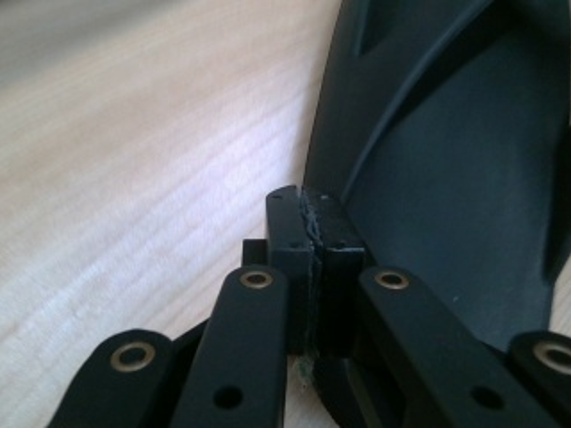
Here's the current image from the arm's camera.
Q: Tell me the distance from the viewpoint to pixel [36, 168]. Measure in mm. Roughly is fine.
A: About 131 millimetres
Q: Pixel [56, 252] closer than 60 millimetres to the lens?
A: No
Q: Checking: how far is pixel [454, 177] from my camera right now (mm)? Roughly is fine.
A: About 176 millimetres
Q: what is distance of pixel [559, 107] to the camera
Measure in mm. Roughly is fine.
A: About 205 millimetres
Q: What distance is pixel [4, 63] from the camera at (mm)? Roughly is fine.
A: About 141 millimetres
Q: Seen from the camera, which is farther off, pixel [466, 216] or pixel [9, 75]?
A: Pixel [466, 216]
